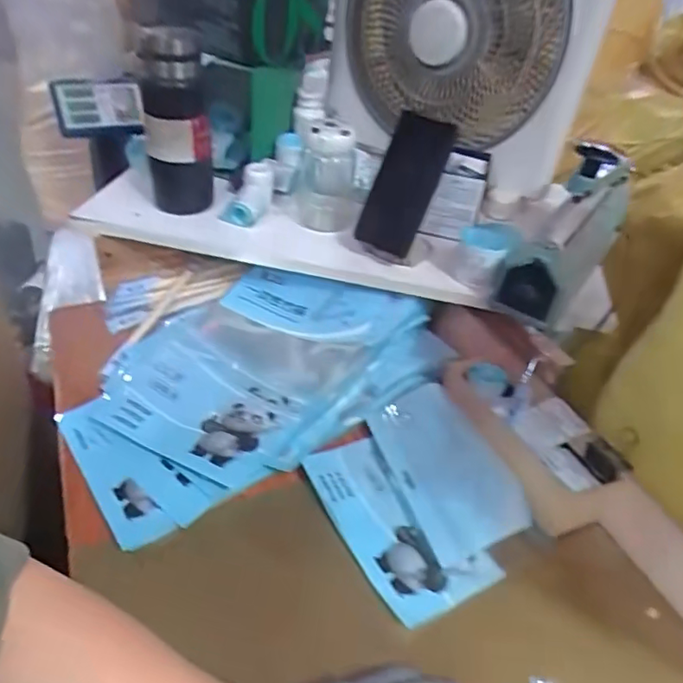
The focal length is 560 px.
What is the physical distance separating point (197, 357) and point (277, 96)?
40.8 cm

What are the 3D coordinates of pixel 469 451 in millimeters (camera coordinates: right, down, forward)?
(134, 116, 594)

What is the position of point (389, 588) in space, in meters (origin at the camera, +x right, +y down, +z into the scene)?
(0.043, 0.220, 0.502)

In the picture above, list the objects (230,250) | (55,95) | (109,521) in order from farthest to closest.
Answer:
1. (55,95)
2. (230,250)
3. (109,521)

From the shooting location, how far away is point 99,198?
0.827 metres

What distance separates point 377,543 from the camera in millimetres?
533

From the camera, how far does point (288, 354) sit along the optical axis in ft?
2.259

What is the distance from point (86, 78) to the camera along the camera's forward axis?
1471 millimetres

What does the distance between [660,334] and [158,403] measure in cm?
50.0

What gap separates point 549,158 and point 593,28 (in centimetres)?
20.3

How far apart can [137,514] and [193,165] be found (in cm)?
43.5

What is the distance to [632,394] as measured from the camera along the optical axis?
1.792 ft

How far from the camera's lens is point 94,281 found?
110.2 centimetres

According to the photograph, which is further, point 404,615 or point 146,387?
point 146,387

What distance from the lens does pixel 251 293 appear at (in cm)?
74.4

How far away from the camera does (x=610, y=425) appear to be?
0.578 meters

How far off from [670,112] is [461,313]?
119.6cm

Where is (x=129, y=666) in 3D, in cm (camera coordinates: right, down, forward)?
(-13.0, 19.9, 34.1)

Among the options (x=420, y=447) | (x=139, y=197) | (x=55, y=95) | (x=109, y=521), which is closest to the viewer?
(x=109, y=521)

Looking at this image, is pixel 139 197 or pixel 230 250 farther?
pixel 139 197

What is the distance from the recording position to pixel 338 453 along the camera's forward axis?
604 millimetres

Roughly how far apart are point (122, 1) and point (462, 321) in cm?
151.2

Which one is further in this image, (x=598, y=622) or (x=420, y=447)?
(x=420, y=447)
